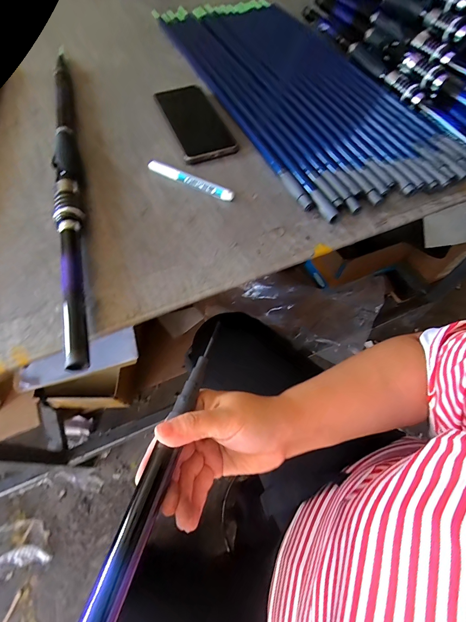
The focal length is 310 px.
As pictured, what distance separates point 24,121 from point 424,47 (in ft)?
2.025

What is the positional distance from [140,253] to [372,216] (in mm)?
272

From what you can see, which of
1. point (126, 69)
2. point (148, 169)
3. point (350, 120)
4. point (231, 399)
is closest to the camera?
point (231, 399)

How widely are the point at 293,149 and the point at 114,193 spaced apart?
0.784 ft

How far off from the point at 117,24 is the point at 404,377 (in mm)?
797

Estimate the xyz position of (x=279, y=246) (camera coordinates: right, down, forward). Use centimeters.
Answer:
(5.3, -7.3, 34.3)

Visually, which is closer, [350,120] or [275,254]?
[275,254]

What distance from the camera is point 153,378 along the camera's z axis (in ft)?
3.229

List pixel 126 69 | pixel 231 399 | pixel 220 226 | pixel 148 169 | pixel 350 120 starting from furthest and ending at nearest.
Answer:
pixel 126 69 > pixel 350 120 > pixel 148 169 > pixel 220 226 > pixel 231 399

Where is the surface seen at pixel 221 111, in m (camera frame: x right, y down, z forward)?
(-0.017, -0.296, 0.456)

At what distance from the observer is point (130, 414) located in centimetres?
104.4

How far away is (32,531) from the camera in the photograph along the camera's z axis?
0.872 metres

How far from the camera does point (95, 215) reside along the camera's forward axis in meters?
0.362

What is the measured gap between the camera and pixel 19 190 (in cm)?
37.9

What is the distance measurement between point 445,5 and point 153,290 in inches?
23.39

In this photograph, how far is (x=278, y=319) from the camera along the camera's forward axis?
0.966 meters

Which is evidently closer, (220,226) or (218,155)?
(220,226)

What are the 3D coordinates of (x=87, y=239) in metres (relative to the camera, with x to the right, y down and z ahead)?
(-0.163, -0.080, 0.342)

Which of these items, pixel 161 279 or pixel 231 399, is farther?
pixel 161 279

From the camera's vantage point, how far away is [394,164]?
393mm

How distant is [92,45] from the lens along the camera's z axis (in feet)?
1.829

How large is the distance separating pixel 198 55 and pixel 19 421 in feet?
3.403

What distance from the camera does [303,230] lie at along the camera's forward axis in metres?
0.351
